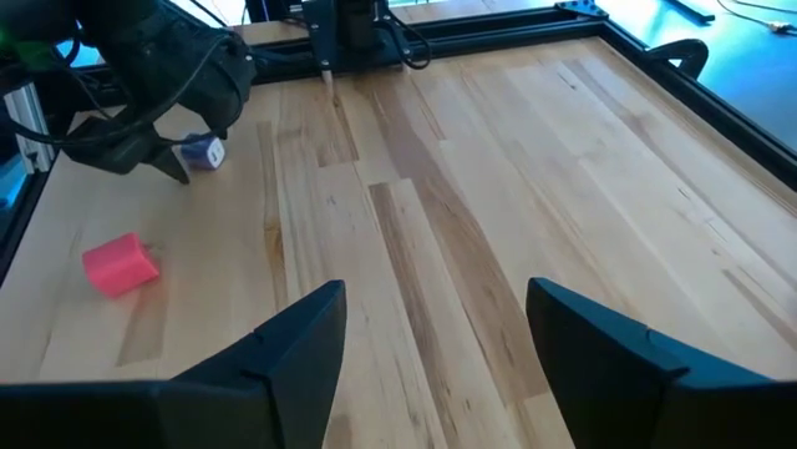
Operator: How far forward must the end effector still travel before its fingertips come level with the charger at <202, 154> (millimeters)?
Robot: 311 mm
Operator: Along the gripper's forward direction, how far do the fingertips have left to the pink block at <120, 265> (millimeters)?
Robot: 185 mm
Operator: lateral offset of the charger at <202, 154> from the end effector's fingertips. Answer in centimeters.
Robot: 22.0 cm to the left
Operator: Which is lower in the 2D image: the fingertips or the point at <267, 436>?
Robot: the point at <267, 436>
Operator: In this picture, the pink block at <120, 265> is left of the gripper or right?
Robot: left
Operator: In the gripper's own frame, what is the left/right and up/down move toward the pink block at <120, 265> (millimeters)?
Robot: 235 mm to the left / 84 mm down
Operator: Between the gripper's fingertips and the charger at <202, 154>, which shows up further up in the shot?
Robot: the charger at <202, 154>
